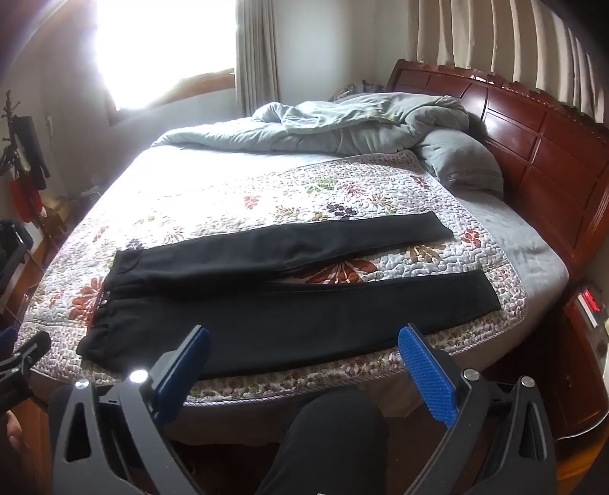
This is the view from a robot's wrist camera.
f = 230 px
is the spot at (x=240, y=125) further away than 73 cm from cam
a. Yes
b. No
a.

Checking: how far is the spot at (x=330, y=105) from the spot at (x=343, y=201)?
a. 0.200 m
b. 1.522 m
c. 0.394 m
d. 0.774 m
d.

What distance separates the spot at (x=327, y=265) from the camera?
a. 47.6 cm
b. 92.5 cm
a.

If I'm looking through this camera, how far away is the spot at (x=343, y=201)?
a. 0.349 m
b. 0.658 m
b.

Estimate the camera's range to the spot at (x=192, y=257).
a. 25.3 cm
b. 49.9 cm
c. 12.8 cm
b.

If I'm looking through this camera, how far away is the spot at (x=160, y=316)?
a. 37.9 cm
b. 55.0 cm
a.

